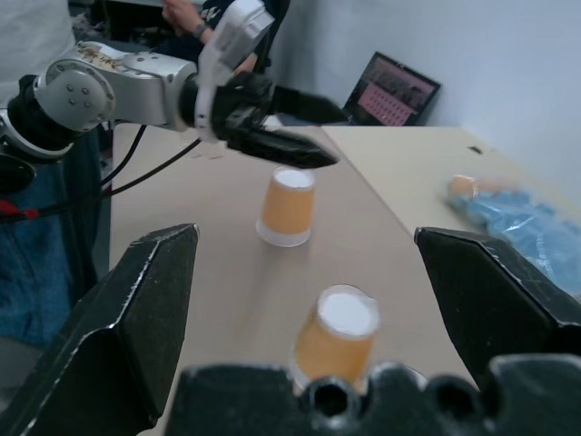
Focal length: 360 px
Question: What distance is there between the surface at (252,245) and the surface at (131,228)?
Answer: approx. 146 millimeters

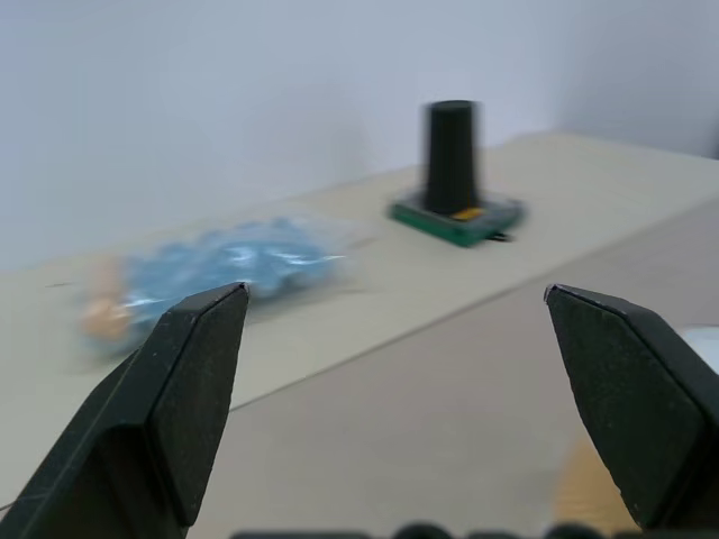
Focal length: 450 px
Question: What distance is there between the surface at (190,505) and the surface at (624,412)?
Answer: approx. 72 millimeters

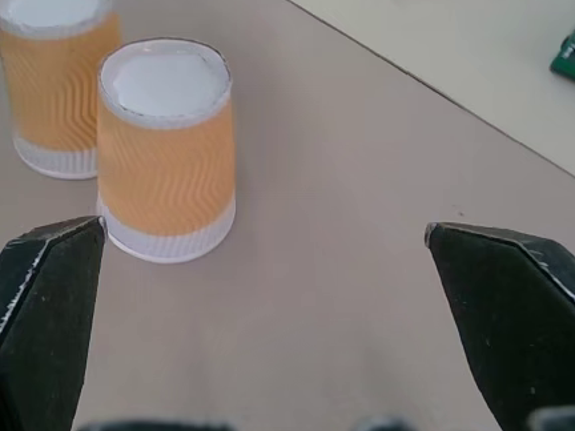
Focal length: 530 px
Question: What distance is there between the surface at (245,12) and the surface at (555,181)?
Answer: approx. 250 millimeters

